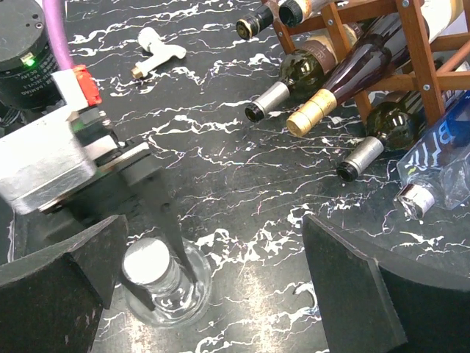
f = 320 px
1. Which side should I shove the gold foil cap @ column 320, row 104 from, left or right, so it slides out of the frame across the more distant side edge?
right
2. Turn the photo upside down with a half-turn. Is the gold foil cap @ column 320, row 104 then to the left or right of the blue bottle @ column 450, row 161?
right
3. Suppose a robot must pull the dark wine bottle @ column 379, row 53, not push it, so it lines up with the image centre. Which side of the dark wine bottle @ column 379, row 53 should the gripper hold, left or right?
left
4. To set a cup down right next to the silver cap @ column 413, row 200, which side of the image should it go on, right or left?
right
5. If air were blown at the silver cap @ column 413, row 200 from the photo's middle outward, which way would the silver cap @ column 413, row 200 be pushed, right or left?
right
